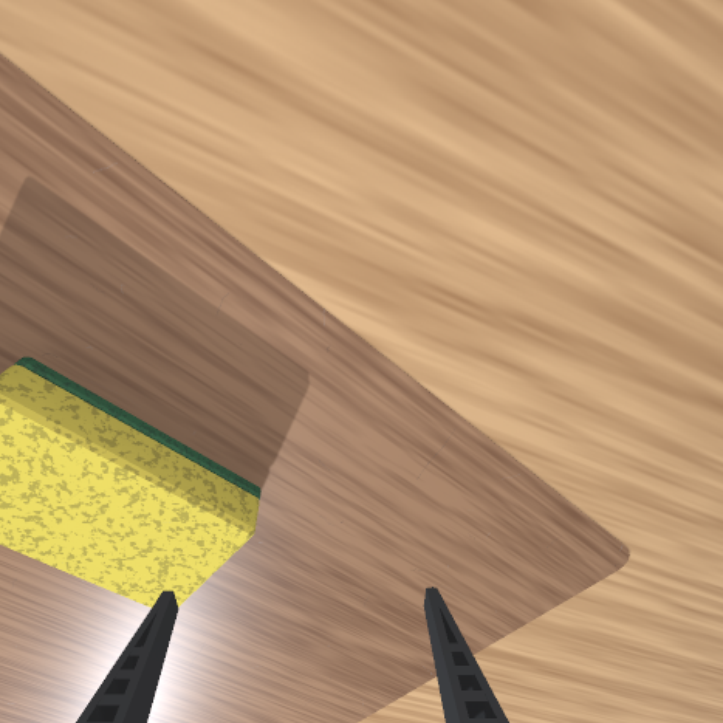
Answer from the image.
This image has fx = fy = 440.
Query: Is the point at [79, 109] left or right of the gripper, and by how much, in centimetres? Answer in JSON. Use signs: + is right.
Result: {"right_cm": -7}
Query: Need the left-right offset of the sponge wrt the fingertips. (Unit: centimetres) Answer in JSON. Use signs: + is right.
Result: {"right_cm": -8}
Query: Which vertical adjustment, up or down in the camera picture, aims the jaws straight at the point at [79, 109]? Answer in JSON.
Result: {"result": "up"}
